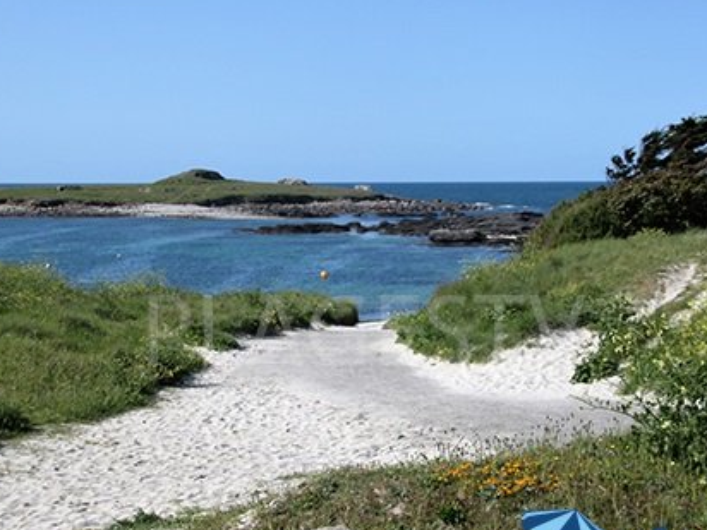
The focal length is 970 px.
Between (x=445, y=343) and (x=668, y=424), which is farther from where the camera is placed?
(x=445, y=343)

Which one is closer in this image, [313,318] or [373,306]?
[313,318]

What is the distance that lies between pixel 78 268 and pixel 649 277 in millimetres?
41746

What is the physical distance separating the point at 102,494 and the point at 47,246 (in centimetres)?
6648

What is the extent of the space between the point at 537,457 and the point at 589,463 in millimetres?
688

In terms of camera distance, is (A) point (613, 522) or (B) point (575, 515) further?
(A) point (613, 522)

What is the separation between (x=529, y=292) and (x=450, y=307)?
1.90 m

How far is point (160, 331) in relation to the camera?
75.7 ft

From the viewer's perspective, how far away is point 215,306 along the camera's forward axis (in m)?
29.3

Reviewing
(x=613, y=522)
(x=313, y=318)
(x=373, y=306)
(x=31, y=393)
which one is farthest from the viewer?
(x=373, y=306)

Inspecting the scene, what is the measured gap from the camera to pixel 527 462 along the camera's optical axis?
29.4ft

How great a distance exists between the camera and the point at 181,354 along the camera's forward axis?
2024 centimetres

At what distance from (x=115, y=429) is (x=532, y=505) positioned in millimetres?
8516

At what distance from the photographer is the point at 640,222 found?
2977 cm

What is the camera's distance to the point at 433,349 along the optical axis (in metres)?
21.6

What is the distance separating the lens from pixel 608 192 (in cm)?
3145

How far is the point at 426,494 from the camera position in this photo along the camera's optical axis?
8200 millimetres

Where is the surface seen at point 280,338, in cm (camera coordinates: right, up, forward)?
(-205, -207, 2718)

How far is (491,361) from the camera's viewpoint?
1984 cm

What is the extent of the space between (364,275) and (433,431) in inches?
1518

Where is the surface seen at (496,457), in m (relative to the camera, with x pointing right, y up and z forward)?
(1.41, -1.90, 9.60)

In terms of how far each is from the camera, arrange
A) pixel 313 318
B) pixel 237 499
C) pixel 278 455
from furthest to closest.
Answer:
pixel 313 318 > pixel 278 455 > pixel 237 499

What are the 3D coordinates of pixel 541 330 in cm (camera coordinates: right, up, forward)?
(393, -137, 2044)
